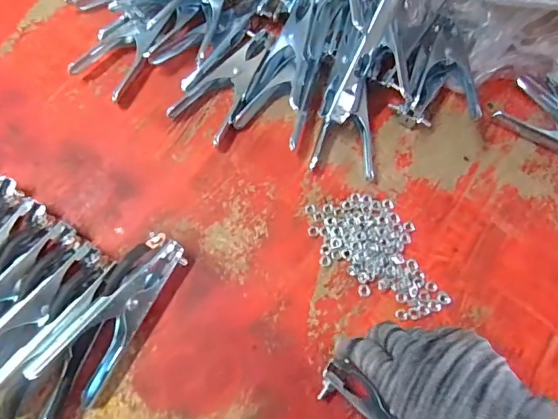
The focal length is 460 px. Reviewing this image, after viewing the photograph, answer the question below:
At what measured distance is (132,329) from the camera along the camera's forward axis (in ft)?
1.251

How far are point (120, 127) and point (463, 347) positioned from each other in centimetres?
35.6

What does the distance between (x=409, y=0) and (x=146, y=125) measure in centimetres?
30.5

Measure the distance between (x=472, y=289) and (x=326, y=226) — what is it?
0.461ft

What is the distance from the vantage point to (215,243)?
1.382 ft

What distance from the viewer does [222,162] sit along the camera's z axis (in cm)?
44.3

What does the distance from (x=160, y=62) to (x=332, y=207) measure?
23.5 cm

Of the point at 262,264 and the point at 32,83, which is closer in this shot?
the point at 262,264

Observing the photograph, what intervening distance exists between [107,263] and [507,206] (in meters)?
0.368

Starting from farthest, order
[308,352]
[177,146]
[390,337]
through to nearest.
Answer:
[177,146], [308,352], [390,337]

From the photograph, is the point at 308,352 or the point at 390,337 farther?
the point at 308,352

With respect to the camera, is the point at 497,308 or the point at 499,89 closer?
the point at 497,308

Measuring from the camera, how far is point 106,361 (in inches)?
15.29

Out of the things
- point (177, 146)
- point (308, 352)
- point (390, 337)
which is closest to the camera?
point (390, 337)

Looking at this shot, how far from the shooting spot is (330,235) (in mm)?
422

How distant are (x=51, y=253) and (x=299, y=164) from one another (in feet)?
0.757

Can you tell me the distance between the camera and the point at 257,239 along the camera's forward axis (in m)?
0.423

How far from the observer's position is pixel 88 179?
439mm

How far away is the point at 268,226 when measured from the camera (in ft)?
1.402

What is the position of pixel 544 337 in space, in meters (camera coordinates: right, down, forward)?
(0.229, 0.106, 0.410)

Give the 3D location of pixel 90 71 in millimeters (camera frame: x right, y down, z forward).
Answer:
(-198, -146, 466)

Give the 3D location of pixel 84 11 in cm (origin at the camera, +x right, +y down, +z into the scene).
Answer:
(-21.8, -22.3, 48.8)

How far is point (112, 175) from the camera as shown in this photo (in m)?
0.439
